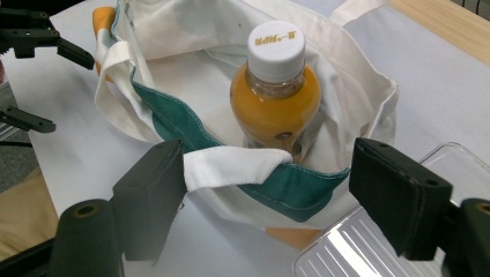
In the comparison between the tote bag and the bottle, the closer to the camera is the bottle.
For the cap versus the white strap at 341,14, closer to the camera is the cap.
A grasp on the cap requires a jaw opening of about three centimetres.
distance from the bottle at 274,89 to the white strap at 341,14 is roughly sixteen centimetres
